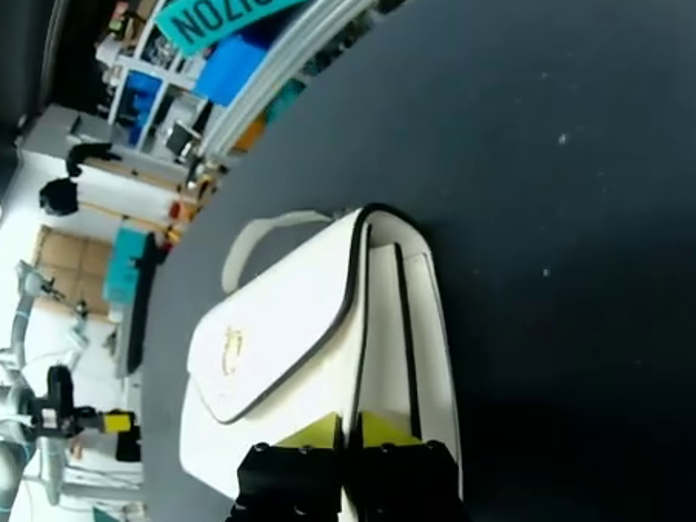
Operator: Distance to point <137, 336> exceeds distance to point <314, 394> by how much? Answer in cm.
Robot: My estimate is 111.9 centimeters.
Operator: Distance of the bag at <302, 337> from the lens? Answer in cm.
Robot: Estimated at 12.7 centimeters.
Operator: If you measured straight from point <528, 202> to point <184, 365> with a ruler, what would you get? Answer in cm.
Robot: Estimated: 46.4 centimeters.
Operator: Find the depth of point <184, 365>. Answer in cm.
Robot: Point <184, 365> sits about 41.5 centimeters away.
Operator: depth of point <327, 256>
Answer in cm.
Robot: I'd say 13.1 centimeters.
